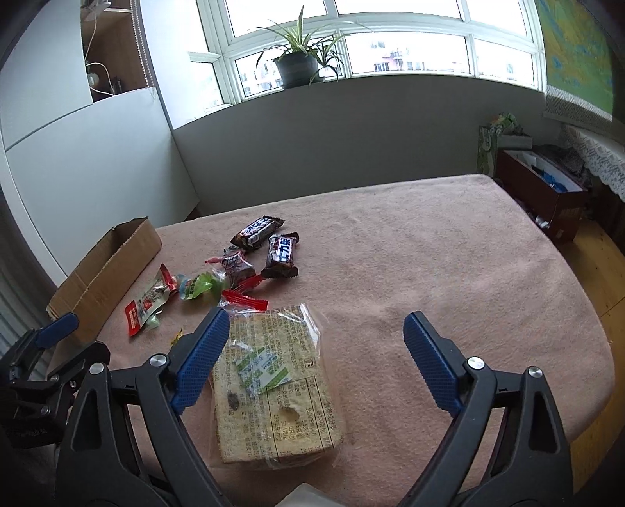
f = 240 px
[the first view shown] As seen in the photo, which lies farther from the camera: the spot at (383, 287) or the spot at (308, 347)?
My answer is the spot at (383, 287).

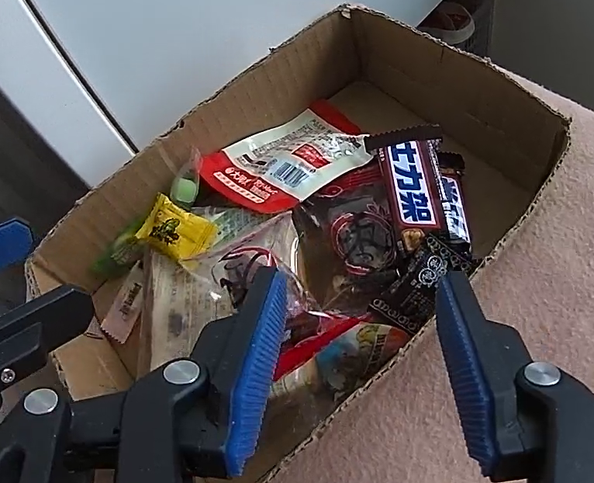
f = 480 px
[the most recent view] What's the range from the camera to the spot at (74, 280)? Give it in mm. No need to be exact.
263 mm.

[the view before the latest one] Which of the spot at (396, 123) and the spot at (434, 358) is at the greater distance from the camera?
The spot at (396, 123), I'd say.

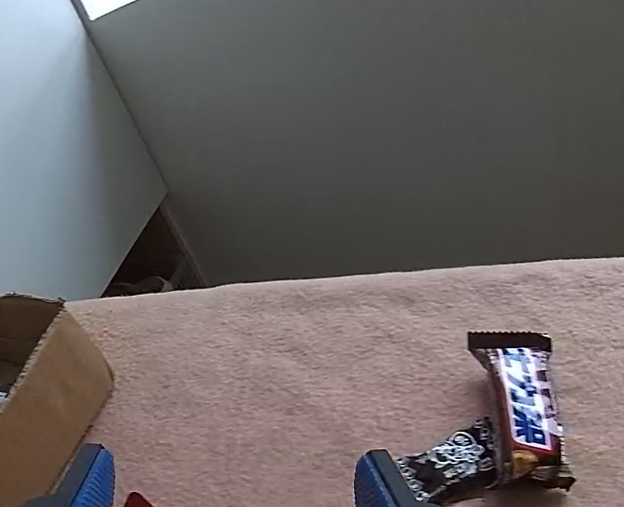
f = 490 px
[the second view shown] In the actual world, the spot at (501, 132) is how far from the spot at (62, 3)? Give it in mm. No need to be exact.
Approximately 249 mm.

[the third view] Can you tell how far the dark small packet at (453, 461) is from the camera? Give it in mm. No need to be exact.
171 mm from the camera.

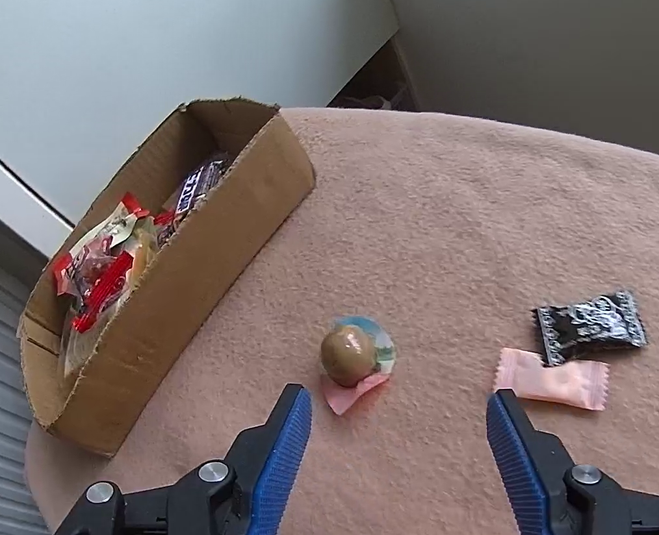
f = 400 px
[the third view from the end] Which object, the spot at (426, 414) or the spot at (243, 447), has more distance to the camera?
It's the spot at (426, 414).

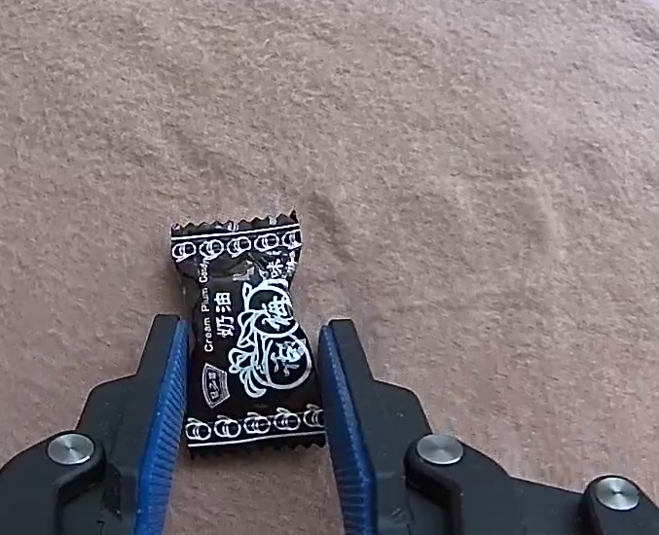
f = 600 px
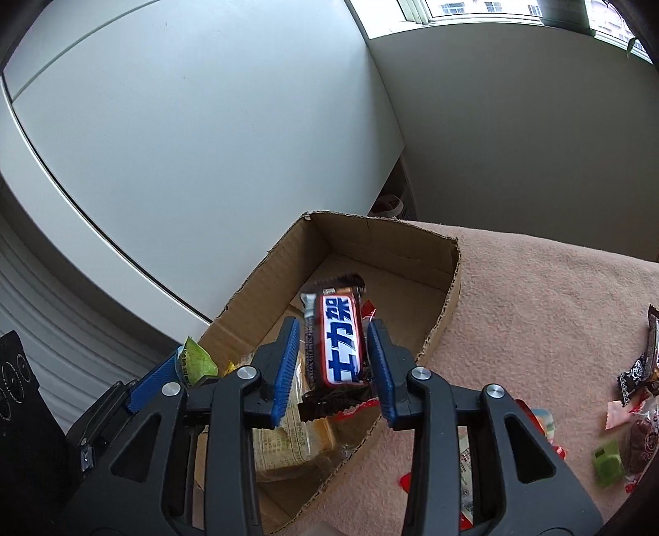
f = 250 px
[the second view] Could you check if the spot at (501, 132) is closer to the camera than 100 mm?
No

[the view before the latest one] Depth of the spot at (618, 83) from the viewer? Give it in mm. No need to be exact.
I'd say 152 mm.

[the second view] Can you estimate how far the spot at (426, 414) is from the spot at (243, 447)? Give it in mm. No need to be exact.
They're about 162 mm apart.

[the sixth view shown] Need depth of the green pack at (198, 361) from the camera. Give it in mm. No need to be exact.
Estimated at 118 mm.

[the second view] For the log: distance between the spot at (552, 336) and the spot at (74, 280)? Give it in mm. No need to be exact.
Roughly 263 mm.

